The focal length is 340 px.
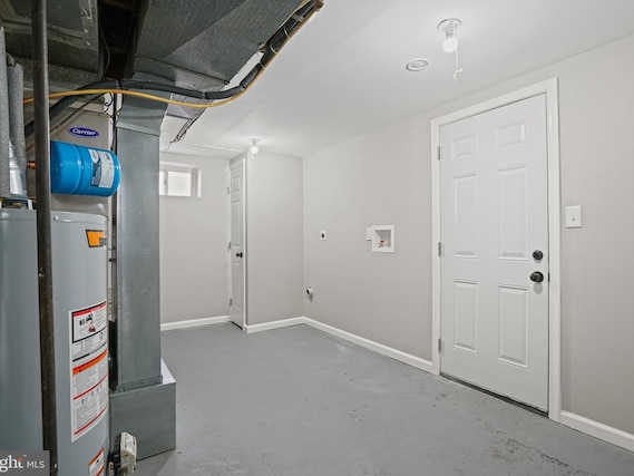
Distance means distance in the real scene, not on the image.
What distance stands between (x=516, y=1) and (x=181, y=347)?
13.0 ft

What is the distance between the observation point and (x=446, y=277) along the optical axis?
9.19 feet

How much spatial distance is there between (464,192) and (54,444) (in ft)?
8.81

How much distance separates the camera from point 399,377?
2842mm

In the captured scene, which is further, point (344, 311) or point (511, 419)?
point (344, 311)

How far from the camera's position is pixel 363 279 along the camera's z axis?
370cm

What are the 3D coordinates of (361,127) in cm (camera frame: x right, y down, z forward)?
(46, -112, 344)

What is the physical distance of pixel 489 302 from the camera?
249 centimetres

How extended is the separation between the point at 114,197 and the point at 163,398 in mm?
1099

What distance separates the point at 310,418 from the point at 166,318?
286cm

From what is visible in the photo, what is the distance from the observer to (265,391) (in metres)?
2.63

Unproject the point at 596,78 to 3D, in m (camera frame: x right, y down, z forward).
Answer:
(1.64, -0.93, 1.94)

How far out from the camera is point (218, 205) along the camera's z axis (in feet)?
15.7

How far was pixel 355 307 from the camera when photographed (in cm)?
379

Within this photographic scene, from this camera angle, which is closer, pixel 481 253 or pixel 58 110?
pixel 58 110

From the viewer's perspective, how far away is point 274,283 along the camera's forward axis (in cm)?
449

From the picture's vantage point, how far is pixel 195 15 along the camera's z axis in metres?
1.20

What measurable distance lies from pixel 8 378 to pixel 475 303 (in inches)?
104

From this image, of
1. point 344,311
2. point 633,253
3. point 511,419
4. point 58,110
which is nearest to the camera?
point 58,110

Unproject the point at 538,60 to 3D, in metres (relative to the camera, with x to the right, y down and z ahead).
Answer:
(1.39, -1.11, 2.09)

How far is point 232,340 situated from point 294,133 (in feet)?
7.95

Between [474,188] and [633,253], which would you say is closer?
[633,253]

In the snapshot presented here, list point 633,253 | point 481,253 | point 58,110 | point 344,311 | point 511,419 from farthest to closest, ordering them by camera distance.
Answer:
point 344,311, point 481,253, point 511,419, point 633,253, point 58,110
